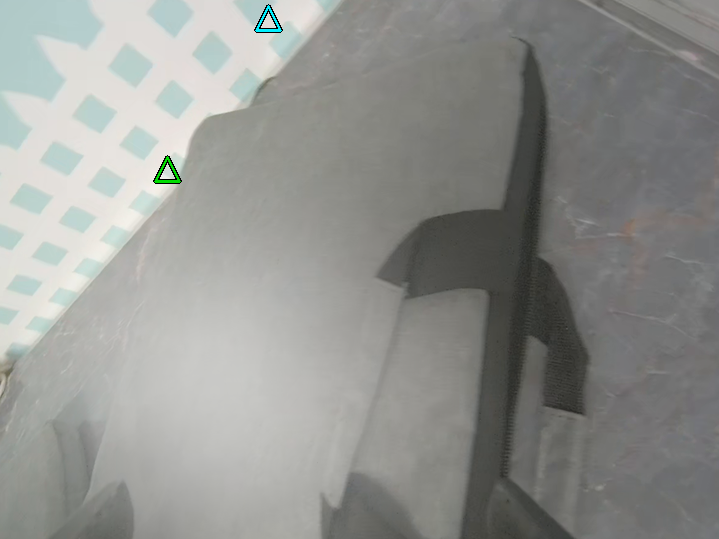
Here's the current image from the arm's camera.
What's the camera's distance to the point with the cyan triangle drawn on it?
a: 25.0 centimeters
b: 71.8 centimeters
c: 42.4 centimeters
c
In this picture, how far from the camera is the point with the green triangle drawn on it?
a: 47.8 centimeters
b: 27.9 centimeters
a
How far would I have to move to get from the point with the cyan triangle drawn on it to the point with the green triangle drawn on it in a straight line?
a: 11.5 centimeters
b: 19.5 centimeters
b
